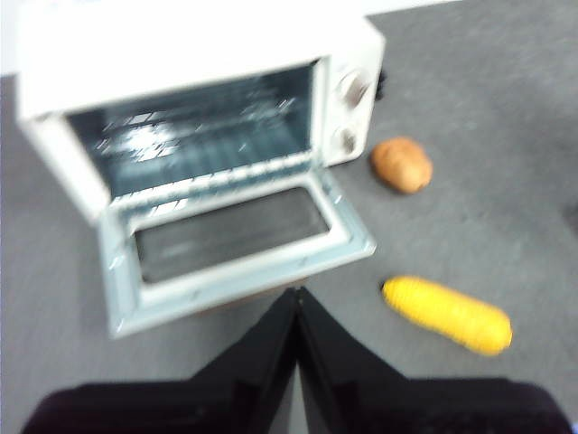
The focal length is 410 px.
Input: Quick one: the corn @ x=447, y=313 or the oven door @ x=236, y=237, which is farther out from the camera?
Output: The oven door
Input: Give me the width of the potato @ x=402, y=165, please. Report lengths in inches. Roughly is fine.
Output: 3 inches
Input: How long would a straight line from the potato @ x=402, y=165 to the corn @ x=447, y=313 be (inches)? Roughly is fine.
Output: 8 inches
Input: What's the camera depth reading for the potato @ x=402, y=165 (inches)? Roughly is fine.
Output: 21 inches
